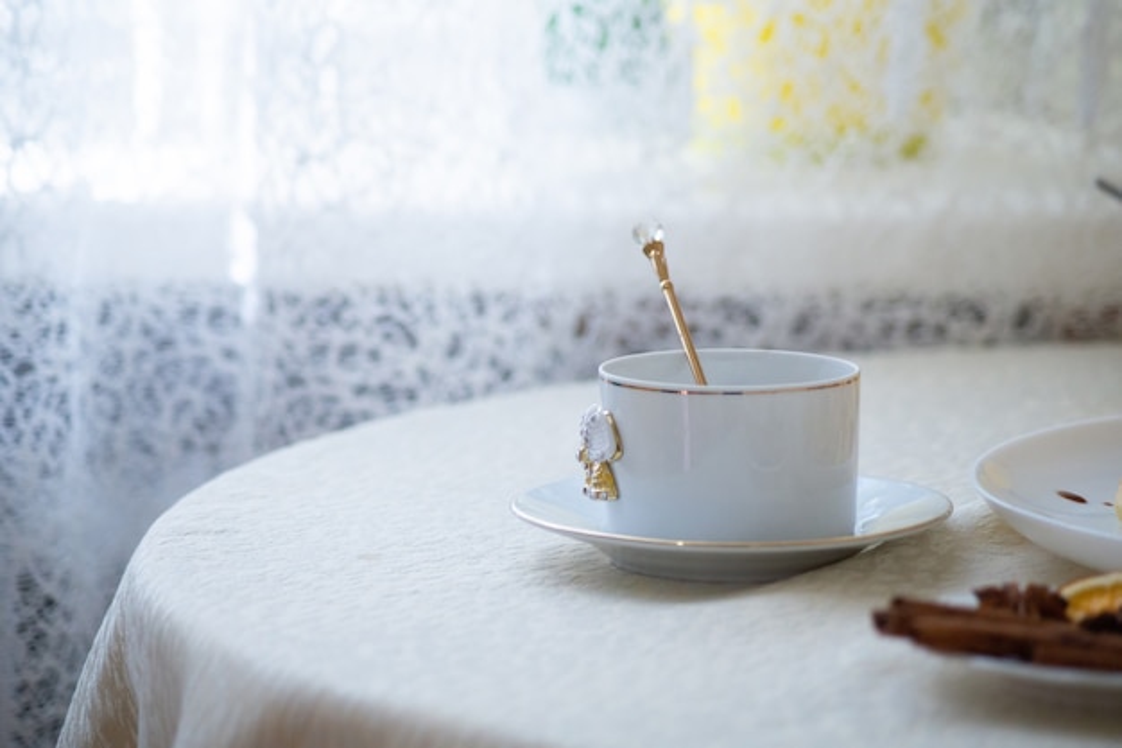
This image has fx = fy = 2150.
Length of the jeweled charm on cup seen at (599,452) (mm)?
32 mm
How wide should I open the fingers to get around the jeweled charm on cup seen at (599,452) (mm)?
15 mm
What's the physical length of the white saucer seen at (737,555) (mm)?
145 mm
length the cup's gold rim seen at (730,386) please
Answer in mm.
86 mm
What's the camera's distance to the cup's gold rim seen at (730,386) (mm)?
728 mm
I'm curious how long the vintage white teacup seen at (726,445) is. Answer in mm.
91 mm
